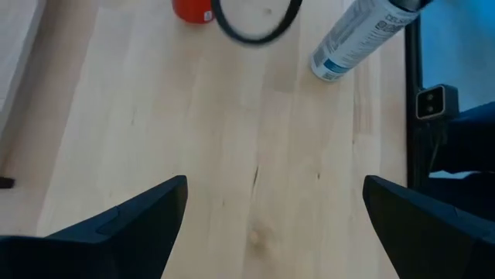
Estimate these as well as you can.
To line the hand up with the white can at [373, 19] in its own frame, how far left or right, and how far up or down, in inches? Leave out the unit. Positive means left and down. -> (-4.4, -3.4)
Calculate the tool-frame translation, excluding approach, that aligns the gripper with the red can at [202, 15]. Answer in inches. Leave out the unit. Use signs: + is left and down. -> (2.9, -4.0)
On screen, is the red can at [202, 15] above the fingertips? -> yes
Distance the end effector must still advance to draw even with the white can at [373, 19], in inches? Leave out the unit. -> 7.0
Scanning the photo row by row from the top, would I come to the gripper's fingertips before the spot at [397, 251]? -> yes
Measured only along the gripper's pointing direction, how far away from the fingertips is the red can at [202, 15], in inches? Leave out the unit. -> 10.8
